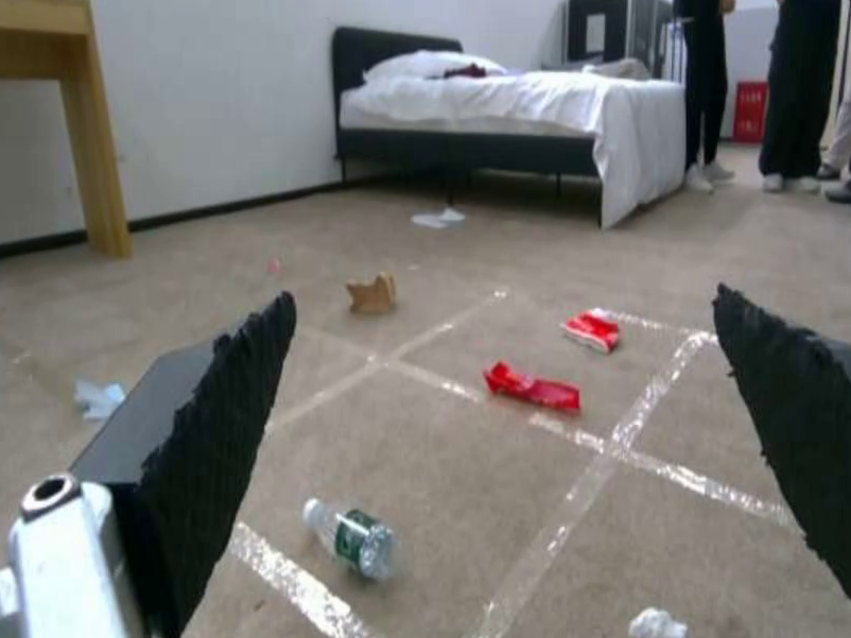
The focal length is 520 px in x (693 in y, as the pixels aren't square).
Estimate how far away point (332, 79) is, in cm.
354.0
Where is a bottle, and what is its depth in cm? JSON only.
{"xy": [353, 535], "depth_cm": 71.4}
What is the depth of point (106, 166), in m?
2.139
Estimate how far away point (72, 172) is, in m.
2.416
